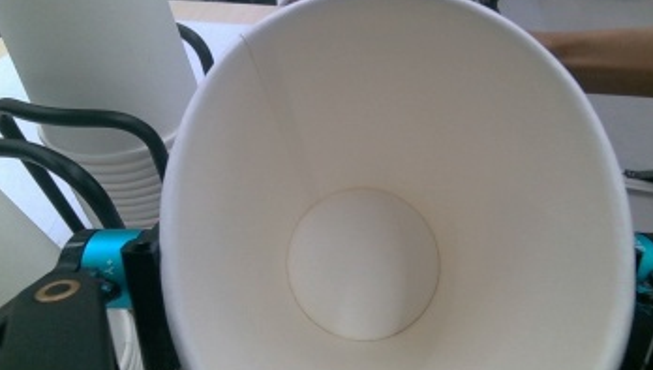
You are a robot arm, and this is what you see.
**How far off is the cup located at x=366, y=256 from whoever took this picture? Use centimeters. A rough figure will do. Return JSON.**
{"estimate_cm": 13}

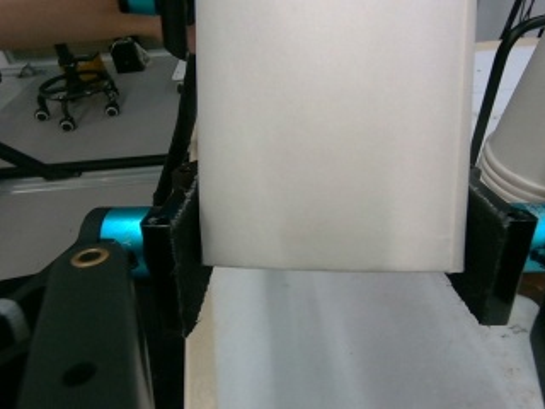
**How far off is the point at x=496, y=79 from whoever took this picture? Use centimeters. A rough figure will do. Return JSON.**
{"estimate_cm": 20}

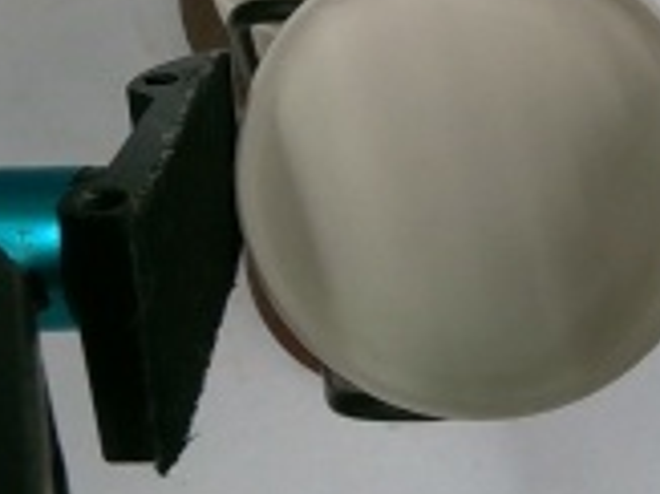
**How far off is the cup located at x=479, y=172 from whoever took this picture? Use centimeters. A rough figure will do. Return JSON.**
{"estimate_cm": 10}

